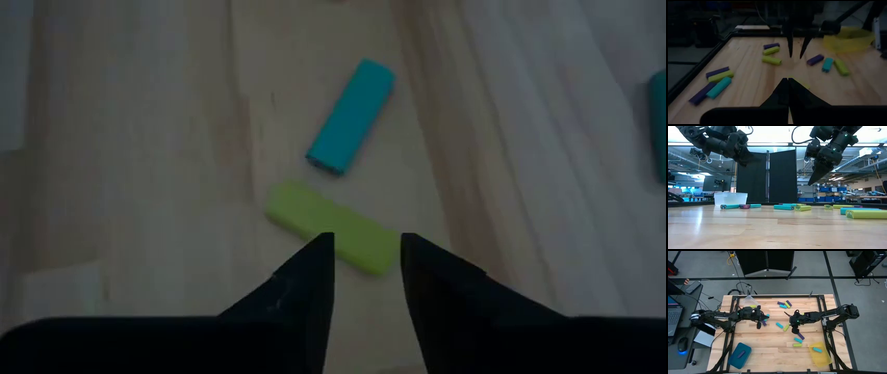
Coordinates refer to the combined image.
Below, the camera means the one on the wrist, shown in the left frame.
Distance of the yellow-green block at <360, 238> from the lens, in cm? 18.3 centimetres
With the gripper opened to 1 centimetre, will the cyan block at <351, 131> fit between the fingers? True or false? false
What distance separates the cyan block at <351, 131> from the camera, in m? 0.202 metres
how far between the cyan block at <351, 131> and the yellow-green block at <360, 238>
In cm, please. 6.4 centimetres
